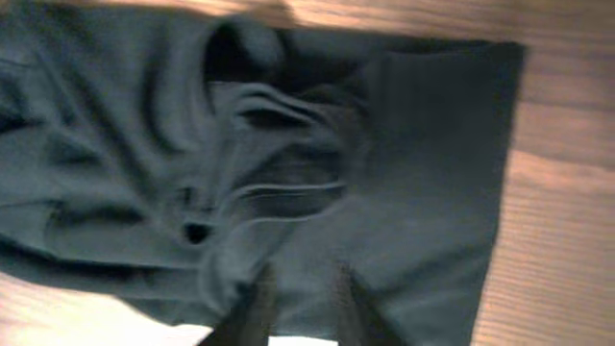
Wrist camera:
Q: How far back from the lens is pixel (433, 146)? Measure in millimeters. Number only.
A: 184
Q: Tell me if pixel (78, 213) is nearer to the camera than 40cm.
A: yes
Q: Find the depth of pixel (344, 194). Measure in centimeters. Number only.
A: 18.8
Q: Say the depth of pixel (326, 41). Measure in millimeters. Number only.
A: 191
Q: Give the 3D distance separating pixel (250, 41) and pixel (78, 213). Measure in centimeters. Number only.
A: 16.1
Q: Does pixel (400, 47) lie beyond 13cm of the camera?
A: yes
